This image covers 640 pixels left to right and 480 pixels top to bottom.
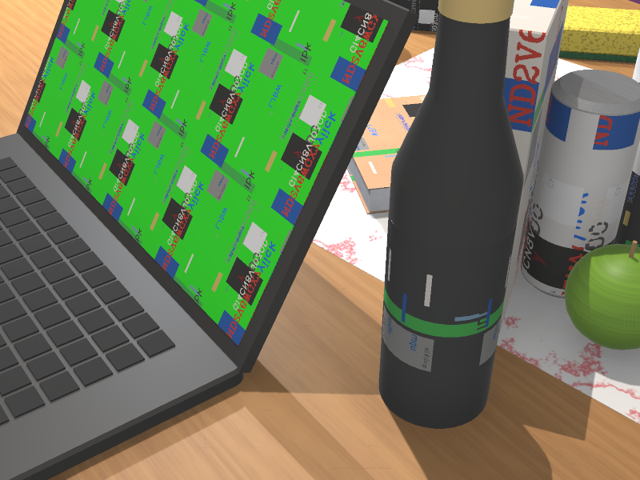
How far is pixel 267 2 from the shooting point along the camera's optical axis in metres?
0.48

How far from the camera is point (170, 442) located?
436 mm

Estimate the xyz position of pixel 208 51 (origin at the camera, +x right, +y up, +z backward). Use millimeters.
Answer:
(-68, 115, -519)

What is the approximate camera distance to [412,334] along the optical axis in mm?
414

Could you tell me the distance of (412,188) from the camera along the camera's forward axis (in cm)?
37.2

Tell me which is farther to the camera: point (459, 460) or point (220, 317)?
point (220, 317)

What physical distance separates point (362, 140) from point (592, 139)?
22.5 centimetres

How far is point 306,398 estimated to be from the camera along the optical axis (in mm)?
461

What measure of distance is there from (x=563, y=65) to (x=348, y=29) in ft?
1.48

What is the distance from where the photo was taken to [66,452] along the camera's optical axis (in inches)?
16.34

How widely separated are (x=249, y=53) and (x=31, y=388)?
8.71 inches

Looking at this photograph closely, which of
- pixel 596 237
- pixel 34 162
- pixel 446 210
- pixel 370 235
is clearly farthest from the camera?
pixel 34 162

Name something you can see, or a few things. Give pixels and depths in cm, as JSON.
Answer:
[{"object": "can", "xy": [580, 174], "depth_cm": 47.7}]

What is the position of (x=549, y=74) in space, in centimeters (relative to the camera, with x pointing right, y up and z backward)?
(12.2, 8.8, -45.1)

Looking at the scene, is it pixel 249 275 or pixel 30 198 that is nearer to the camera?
pixel 249 275

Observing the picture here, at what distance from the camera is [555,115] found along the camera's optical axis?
1.555ft

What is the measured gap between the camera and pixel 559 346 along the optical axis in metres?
0.49

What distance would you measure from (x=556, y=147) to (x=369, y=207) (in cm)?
16.5
